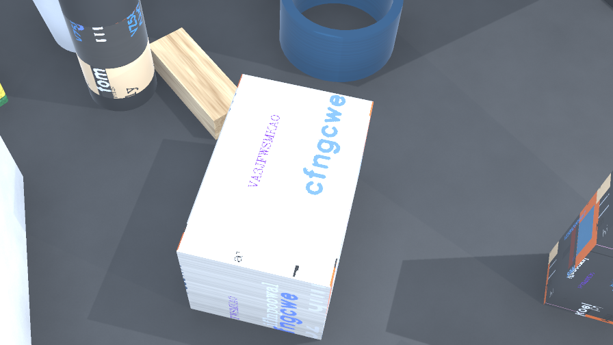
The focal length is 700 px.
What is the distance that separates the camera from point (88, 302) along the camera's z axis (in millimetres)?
431

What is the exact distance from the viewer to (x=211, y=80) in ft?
1.639

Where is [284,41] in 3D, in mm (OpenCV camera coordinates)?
(-17, -100, 535)

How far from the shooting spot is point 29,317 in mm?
423

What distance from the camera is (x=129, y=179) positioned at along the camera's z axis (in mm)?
479

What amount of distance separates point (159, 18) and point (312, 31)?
0.140m

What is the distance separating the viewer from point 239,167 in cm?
39.2

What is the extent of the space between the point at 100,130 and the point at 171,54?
2.94 inches

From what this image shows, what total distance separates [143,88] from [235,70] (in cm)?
7.3

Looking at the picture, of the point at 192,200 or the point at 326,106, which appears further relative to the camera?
the point at 192,200

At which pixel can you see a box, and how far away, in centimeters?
(275, 206), 37.9 centimeters

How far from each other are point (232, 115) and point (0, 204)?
14.3 centimetres

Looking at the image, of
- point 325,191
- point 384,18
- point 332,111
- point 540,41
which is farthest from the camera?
point 540,41

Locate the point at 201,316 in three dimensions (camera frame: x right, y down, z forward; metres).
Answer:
(-0.064, 0.088, 0.429)

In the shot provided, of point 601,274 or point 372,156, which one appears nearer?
point 601,274

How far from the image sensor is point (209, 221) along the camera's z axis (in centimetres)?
37.3

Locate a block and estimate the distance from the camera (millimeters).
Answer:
(194, 79), 500 millimeters

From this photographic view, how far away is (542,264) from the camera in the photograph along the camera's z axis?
18.05 inches

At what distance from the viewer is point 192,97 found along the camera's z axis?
492 mm
